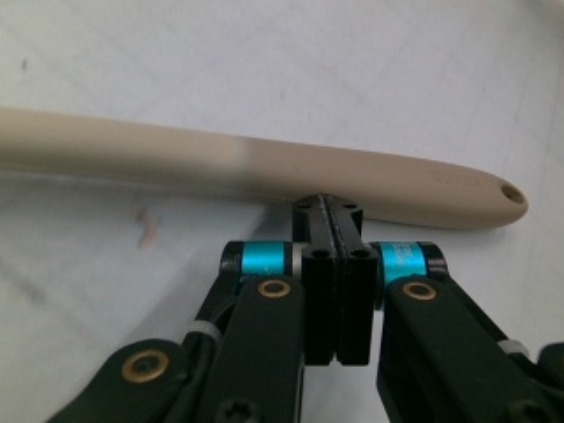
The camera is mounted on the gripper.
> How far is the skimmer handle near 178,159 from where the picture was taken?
about 0.085 metres
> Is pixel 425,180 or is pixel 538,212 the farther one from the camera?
pixel 538,212
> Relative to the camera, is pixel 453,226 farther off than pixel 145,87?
yes
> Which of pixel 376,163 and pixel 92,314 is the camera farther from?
pixel 376,163
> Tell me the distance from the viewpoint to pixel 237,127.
about 0.123 metres
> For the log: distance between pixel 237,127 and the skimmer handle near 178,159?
about 0.042 metres
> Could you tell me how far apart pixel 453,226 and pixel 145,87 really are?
about 0.114 metres
